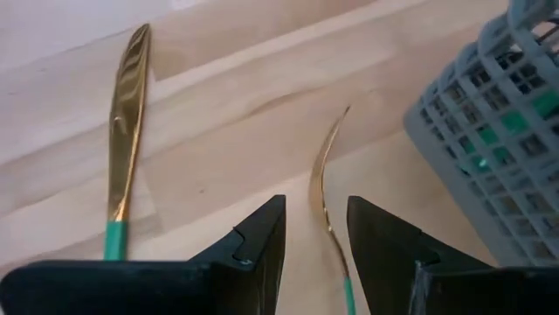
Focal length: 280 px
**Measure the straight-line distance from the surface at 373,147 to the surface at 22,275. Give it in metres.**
roughly 0.168 metres

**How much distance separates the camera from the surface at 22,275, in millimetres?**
roughly 35 millimetres

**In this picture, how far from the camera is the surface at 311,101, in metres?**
roughly 0.183 metres

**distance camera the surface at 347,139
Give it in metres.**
roughly 0.177 metres

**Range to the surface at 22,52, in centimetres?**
roughly 18.7 centimetres

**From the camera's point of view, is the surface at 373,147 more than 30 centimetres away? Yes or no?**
no

